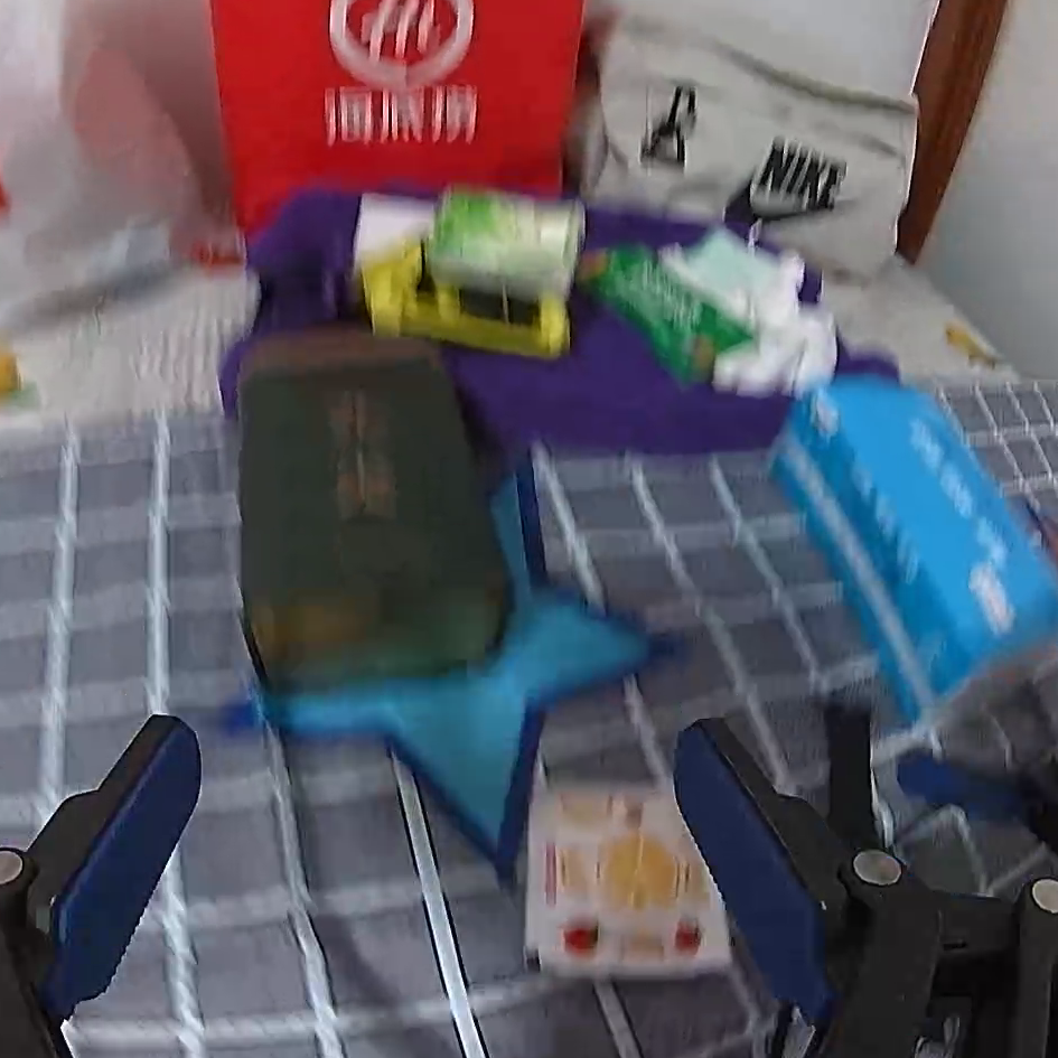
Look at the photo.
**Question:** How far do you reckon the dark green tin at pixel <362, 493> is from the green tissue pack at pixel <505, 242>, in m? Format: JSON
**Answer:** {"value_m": 0.180}

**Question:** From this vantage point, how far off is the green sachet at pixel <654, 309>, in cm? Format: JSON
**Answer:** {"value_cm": 36.4}

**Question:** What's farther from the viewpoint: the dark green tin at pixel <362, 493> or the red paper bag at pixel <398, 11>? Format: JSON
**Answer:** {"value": "red paper bag"}

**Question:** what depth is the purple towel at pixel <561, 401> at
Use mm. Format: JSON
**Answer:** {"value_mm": 289}

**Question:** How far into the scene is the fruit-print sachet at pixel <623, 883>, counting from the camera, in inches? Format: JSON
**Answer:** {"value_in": 7.5}

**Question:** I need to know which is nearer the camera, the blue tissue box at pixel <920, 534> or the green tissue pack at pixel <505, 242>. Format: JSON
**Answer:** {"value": "blue tissue box"}

